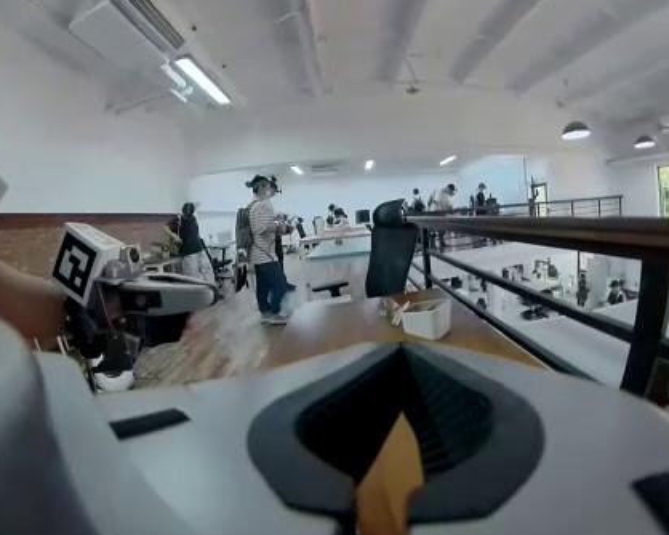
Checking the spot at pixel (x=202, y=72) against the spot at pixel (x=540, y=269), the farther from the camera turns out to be the spot at pixel (x=540, y=269).
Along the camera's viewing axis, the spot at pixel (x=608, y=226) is 0.25 m out.
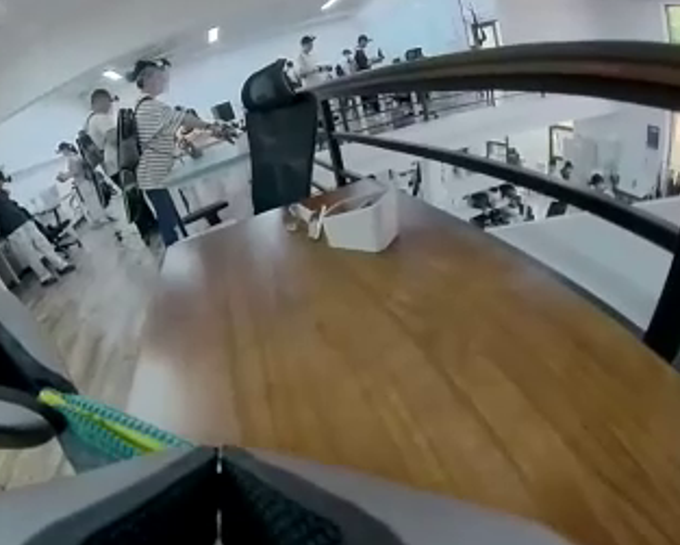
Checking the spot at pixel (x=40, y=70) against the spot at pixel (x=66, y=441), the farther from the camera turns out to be the spot at pixel (x=40, y=70).
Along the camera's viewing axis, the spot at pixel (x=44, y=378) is 0.10 m out.
